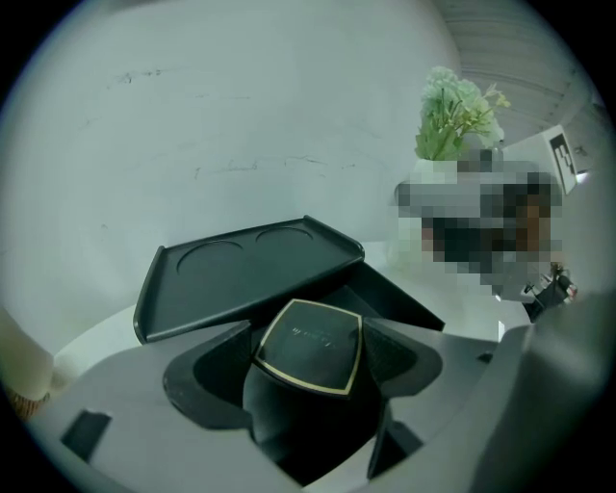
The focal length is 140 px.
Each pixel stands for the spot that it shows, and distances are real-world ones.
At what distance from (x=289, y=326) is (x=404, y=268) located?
1.024 ft

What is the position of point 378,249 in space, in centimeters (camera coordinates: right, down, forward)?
(18.5, 0.4, 35.3)

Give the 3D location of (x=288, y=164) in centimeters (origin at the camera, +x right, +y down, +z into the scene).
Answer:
(-3.0, -13.7, 21.5)

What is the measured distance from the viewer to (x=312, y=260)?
17.6 cm

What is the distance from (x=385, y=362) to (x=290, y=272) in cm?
11.8

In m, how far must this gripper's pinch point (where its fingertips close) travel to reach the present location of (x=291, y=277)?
0.052

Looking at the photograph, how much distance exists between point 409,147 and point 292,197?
0.448 metres

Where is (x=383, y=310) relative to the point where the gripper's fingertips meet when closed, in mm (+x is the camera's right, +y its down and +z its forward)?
(94, 29, 61)

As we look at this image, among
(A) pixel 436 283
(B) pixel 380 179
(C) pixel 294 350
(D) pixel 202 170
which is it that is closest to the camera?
(C) pixel 294 350

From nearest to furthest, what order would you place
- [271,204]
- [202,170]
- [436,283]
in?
1. [202,170]
2. [271,204]
3. [436,283]

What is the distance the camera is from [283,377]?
7.0 centimetres

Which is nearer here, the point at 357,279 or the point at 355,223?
the point at 357,279

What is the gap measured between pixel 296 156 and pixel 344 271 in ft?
0.640

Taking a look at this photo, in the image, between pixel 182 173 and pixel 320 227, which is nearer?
pixel 182 173

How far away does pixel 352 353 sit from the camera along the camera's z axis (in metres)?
0.081

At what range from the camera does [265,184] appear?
212 mm

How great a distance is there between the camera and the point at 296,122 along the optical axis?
0.612 ft

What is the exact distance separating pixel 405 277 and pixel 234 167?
0.376 m

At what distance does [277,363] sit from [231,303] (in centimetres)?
6.6

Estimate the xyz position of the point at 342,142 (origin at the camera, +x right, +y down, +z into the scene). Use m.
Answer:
(0.069, -0.209, 0.244)

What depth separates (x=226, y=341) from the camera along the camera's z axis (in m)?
0.063

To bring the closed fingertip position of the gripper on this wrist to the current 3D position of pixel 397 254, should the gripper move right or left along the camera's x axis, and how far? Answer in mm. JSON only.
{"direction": "right", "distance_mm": 192}

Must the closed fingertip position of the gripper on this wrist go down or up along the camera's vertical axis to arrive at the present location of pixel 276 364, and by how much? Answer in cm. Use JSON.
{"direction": "down", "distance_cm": 2.0}

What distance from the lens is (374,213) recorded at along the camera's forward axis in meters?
0.406

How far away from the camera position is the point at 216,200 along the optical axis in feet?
0.601

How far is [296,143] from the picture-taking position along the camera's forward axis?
20.5cm
